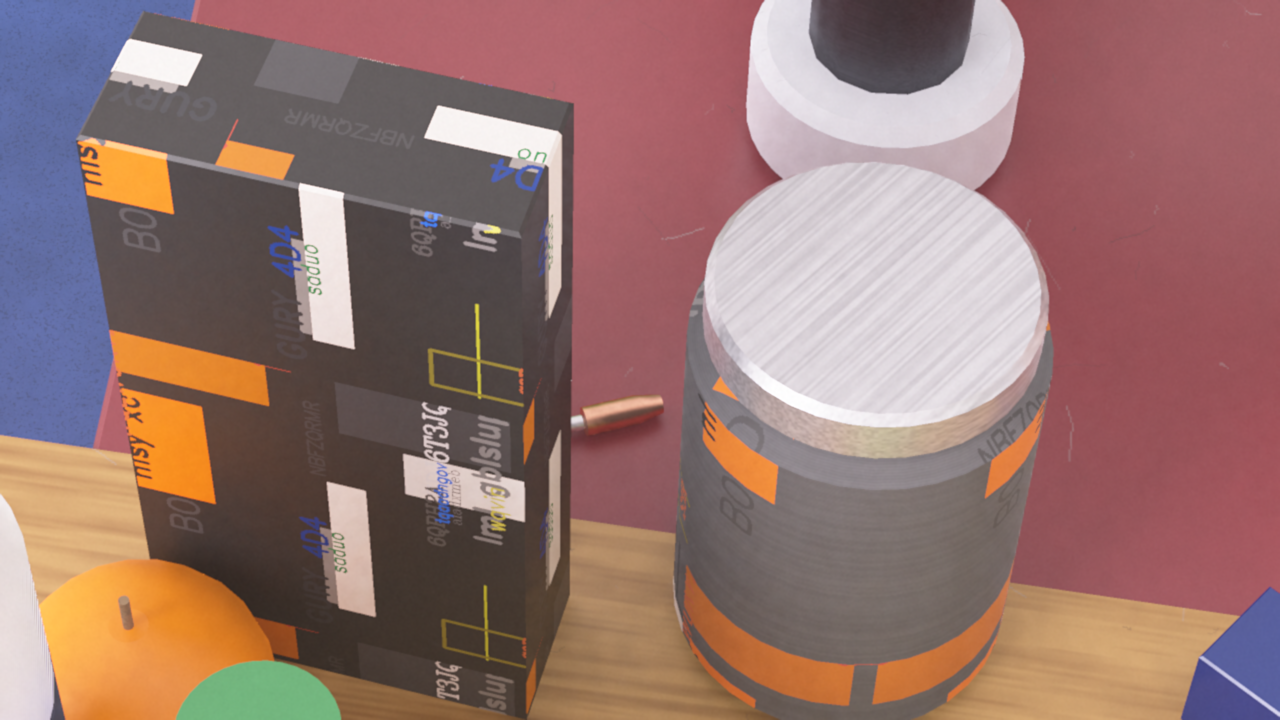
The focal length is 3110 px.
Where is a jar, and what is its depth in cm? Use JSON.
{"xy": [857, 441], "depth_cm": 66.0}
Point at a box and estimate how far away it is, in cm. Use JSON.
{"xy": [345, 348], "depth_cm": 65.4}
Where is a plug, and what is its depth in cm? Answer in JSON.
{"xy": [617, 413], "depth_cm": 80.1}
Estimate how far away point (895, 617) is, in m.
0.71
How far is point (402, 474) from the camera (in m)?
0.68
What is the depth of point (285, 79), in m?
0.64
